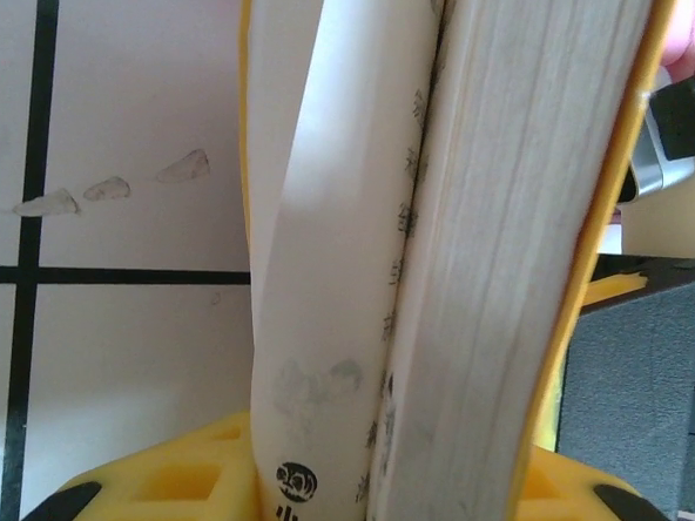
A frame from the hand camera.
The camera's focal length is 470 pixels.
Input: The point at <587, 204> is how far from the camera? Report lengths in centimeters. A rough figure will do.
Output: 4 centimetres
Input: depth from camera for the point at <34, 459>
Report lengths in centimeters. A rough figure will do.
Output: 10 centimetres
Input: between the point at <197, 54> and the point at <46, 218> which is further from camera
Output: the point at <197, 54>
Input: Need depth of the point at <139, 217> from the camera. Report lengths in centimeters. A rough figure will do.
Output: 12 centimetres
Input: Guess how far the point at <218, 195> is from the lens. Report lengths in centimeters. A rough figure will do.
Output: 13 centimetres
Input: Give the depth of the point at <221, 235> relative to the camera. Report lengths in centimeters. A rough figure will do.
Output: 13 centimetres
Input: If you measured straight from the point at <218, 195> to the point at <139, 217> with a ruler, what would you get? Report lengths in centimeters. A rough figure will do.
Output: 2 centimetres
